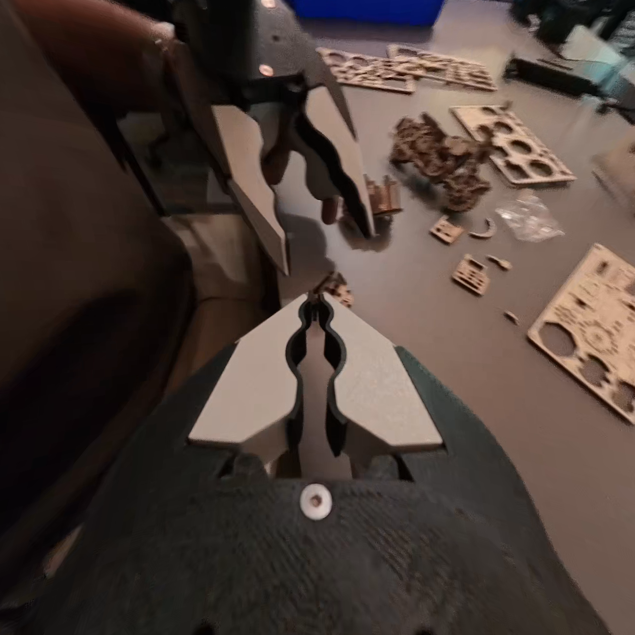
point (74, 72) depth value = 21.7 centimetres
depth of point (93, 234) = 17.0 centimetres
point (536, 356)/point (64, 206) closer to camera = point (64, 206)
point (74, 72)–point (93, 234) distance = 16.3 centimetres
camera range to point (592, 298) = 24.8 centimetres
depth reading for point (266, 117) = 18.9 centimetres
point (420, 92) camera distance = 39.2 centimetres
